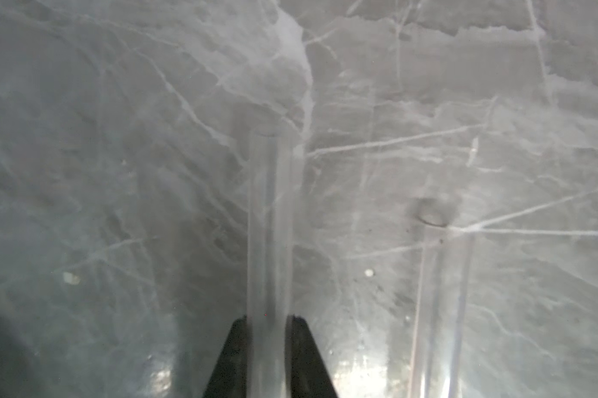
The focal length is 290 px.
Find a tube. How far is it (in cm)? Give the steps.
Position in the image: (444, 266)
Edges: (414, 327), (462, 333)
Span in pixels = √((462 − 414)² + (333 − 327)²) = 48 px
True span ≈ 1.9 cm
Depth = focal length × true span / span in pixels = 290 × 1.9 / 48 = 11.5 cm
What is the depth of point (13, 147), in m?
0.10
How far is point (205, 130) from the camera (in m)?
0.11
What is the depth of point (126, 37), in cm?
10.8
